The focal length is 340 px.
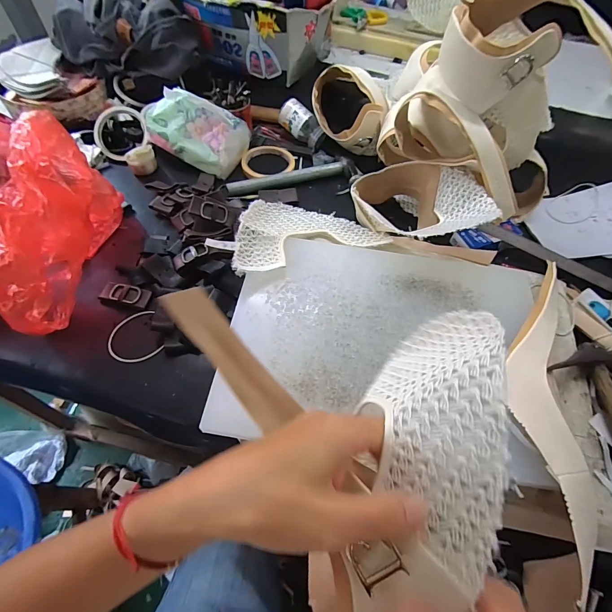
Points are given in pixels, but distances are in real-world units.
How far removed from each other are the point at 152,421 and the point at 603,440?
1.588 feet

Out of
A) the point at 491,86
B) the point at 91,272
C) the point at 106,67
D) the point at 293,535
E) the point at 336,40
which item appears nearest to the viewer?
the point at 293,535

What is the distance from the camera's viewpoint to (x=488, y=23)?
0.43 m

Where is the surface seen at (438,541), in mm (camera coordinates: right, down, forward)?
(72, 128, 184)

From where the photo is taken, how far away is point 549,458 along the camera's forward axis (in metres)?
0.31

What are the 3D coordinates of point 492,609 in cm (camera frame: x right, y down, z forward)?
(9.8, 15.9, 17.7)

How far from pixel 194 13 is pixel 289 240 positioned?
0.46 m

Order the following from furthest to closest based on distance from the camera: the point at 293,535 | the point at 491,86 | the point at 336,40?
1. the point at 336,40
2. the point at 491,86
3. the point at 293,535

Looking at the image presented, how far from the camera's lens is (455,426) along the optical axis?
179 mm

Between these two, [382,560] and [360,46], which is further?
[360,46]

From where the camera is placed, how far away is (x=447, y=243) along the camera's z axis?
0.54m

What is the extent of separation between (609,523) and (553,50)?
503mm

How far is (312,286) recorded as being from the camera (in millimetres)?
415

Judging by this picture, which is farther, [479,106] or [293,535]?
[479,106]

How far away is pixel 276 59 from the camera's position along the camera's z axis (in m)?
0.59

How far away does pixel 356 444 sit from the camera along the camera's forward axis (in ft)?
0.61

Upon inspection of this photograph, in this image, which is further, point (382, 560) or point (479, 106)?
point (479, 106)

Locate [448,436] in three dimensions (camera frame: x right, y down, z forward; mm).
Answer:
(75, 69, 179)

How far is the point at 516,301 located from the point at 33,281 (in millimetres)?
551

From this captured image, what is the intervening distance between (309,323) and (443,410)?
0.709 feet

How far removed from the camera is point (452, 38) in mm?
406

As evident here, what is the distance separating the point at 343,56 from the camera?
72.2 centimetres

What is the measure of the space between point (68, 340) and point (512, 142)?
0.64 metres
